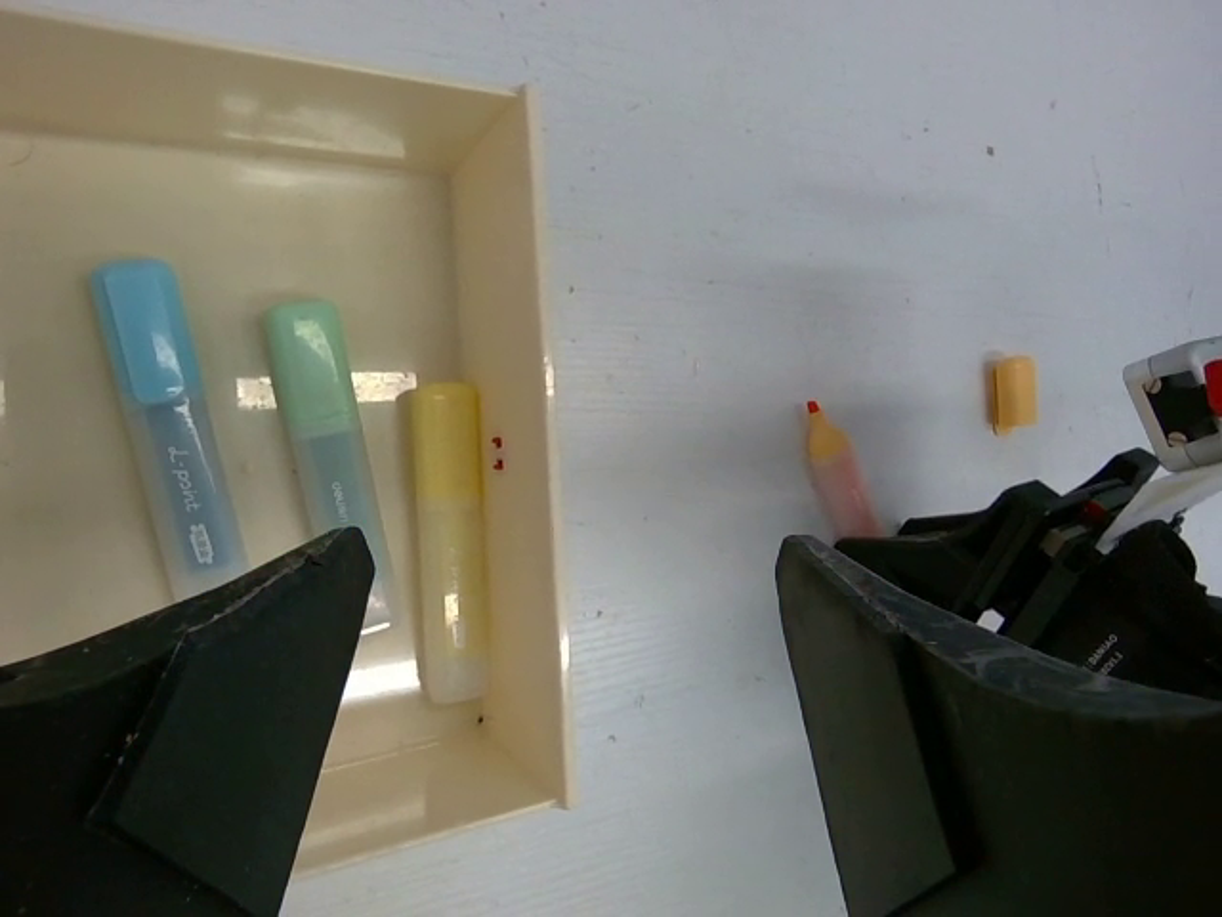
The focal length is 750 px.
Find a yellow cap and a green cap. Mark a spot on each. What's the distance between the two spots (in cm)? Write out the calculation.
Yellow cap: pixel (443, 405), depth ≈ 27.0 cm
Green cap: pixel (312, 377), depth ≈ 25.1 cm
Gap in the image plane ≈ 4.1 cm
Depth gap = 27.0 − 25.1 = 1.9 cm
Distance = √(gap in the image plane² + depth gap²) = √(4.1² + 1.9²) = 4.5 cm
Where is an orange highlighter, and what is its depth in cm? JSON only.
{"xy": [837, 476], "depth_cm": 38.2}
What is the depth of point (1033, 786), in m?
0.06
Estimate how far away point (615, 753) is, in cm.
32.6
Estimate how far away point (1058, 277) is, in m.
0.47
